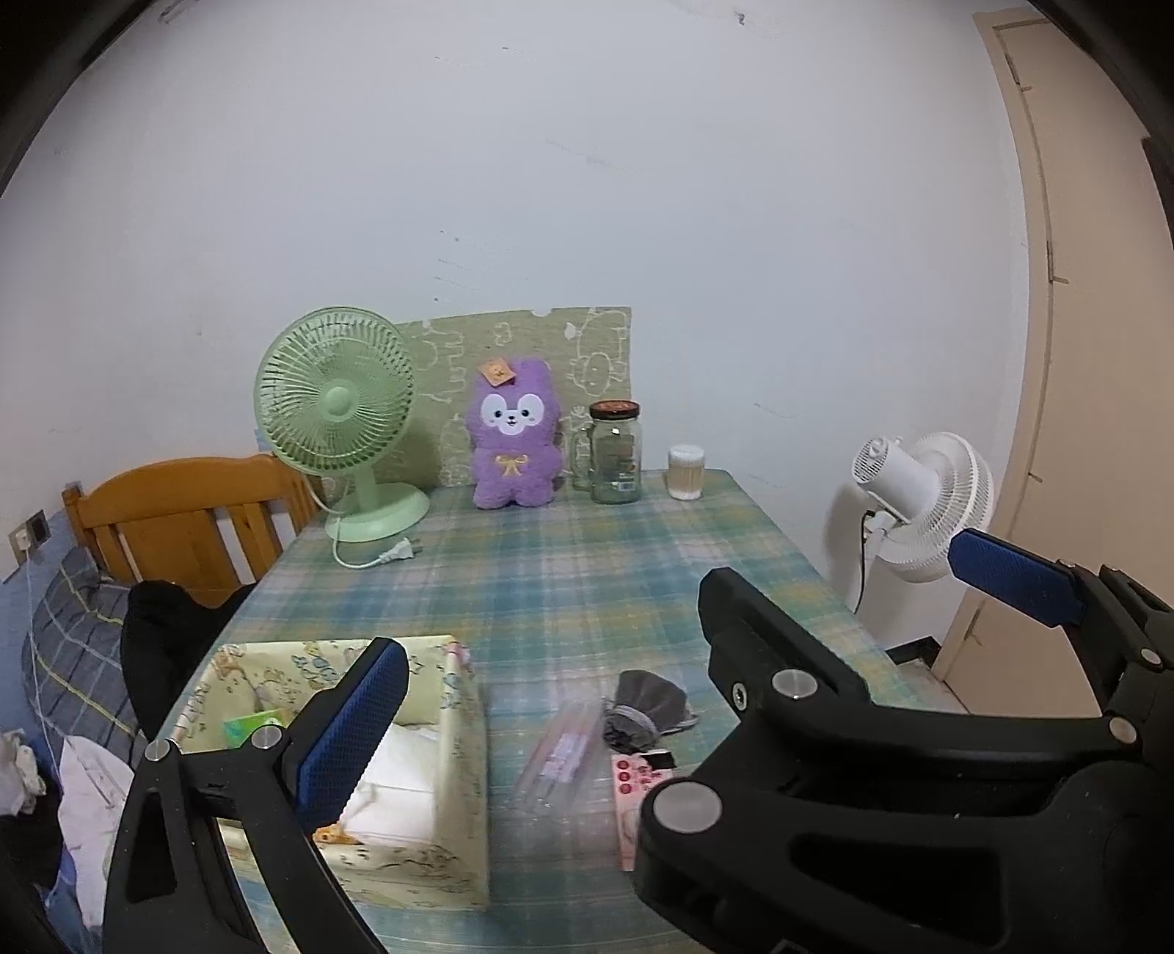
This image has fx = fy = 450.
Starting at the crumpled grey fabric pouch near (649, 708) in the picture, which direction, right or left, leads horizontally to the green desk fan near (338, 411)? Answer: left
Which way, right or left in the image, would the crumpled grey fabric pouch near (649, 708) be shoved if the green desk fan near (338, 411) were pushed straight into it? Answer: right
